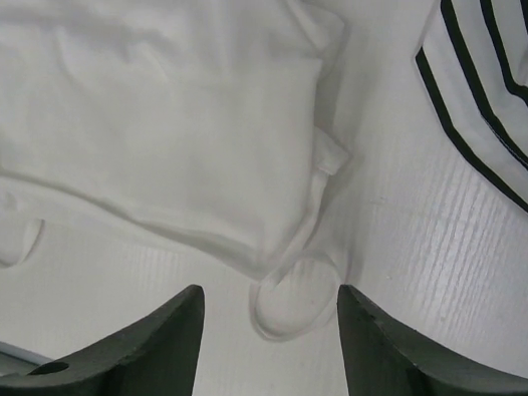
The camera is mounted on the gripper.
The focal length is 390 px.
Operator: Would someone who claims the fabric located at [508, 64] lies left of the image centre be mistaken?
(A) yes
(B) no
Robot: A
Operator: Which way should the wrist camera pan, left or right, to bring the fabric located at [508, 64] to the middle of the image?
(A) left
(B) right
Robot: B
